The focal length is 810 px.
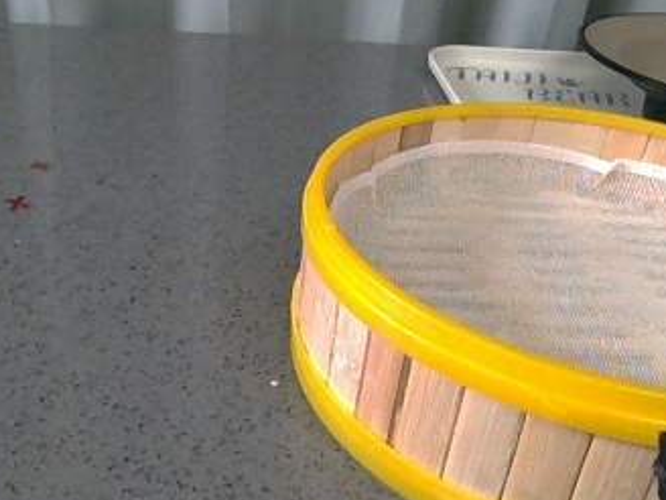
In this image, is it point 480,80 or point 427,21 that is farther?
point 427,21

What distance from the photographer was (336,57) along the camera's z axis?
27.25 inches

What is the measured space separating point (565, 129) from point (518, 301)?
0.116 meters

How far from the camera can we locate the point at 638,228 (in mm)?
379

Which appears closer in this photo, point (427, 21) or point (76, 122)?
point (76, 122)

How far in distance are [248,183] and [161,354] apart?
161mm

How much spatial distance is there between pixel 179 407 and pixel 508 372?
4.75 inches

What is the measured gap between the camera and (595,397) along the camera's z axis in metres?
0.213

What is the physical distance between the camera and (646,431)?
21.2 cm

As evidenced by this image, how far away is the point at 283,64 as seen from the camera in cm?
67.0

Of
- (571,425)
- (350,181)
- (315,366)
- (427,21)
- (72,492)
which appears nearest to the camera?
(571,425)

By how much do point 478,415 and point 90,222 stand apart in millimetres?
239

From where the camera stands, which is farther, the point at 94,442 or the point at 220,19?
the point at 220,19

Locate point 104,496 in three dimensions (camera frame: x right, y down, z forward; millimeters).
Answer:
(-71, 77, 242)

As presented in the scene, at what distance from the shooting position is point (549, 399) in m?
0.216

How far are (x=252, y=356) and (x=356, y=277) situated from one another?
0.263ft

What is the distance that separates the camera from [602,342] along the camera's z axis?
29.9 cm

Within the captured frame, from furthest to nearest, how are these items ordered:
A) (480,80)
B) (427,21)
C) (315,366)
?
(427,21)
(480,80)
(315,366)

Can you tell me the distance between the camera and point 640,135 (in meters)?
0.390

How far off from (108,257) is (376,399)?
6.64 inches

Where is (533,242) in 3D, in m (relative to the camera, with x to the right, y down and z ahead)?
(0.084, -0.003, 0.358)

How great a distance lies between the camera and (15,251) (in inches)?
14.37

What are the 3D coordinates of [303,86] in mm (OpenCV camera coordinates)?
(-23, -123, 619)
